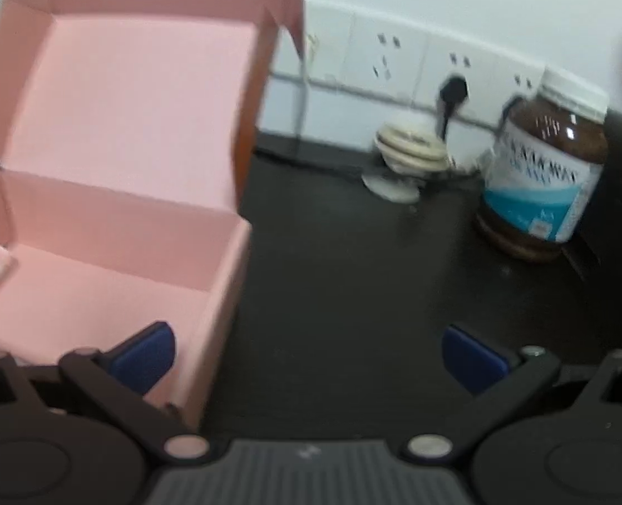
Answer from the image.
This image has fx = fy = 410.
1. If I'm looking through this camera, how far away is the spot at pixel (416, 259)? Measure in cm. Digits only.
31.9
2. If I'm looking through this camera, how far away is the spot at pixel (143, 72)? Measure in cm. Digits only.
21.2
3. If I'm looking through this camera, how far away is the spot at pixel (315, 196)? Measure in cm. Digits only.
37.0
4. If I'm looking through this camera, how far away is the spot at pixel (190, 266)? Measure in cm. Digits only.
23.4
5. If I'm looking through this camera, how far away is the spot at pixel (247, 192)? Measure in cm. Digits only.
35.4
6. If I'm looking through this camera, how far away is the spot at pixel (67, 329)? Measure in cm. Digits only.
19.8
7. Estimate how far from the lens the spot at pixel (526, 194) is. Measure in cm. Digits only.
30.9
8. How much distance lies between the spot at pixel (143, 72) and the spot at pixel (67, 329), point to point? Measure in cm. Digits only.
15.5
